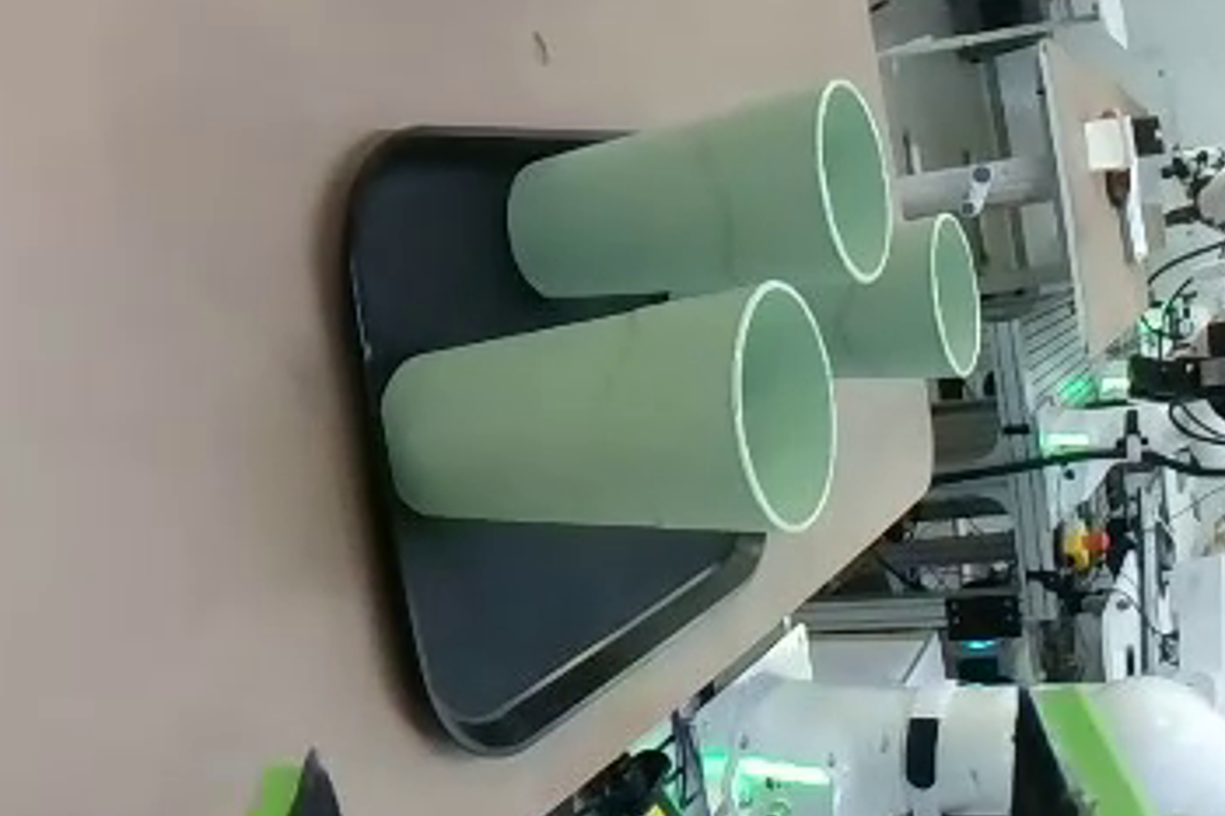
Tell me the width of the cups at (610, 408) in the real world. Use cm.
Around 7.3 cm
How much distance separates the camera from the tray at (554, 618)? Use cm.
Around 56.5 cm
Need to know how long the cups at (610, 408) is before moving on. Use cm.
Around 17.0 cm
